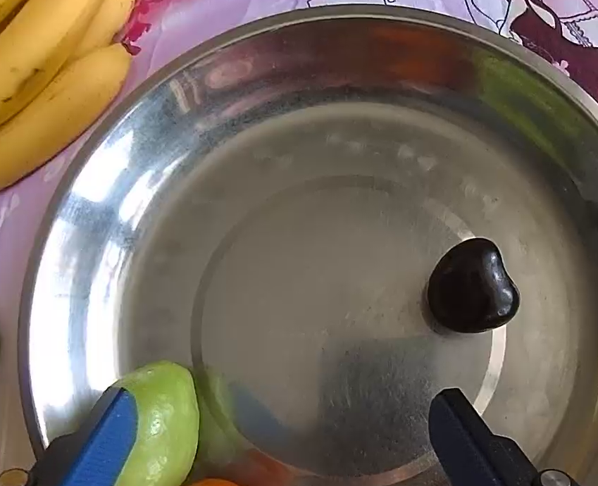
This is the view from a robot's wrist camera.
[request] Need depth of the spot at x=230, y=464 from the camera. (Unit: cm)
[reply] approx. 14.0 cm
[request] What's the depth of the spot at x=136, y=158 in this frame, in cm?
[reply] approx. 16.4 cm
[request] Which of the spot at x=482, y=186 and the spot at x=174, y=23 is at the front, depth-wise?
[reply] the spot at x=482, y=186
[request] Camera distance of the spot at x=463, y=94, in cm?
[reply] approx. 15.5 cm
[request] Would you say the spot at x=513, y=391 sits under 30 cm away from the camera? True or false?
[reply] true
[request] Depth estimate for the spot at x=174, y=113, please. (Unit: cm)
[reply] approx. 16.5 cm
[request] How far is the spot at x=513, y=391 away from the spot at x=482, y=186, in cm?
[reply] approx. 7.7 cm
